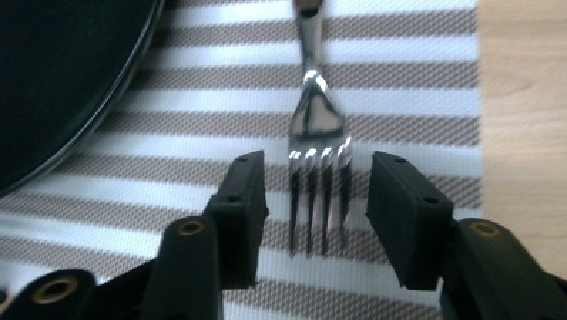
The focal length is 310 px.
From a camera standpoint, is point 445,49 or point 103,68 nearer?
point 445,49

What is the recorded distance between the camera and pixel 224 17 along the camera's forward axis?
0.497 feet

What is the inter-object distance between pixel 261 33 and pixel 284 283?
0.110 m

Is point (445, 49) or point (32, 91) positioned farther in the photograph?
point (32, 91)

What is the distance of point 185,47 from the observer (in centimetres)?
15.4

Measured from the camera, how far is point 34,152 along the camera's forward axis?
14.1 centimetres

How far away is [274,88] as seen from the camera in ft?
0.448

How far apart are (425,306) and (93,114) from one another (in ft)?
0.477

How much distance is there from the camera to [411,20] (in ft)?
0.416

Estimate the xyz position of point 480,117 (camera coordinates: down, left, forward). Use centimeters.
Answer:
(-1.6, -7.3, 11.2)

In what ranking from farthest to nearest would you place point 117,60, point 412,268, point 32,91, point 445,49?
1. point 32,91
2. point 117,60
3. point 445,49
4. point 412,268

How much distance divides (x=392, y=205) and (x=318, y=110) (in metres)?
0.058

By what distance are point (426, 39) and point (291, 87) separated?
58mm

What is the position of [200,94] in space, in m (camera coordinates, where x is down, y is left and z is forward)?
(-0.031, 0.039, 0.146)

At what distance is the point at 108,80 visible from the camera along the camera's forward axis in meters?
0.137

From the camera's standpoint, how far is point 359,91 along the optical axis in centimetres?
12.6

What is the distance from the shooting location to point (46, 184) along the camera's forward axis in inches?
6.27

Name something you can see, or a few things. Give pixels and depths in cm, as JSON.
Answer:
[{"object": "black plate", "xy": [59, 78], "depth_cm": 15.9}, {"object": "steel fork", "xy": [316, 155], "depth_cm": 12.2}, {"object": "striped placemat", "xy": [415, 93], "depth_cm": 12.0}]
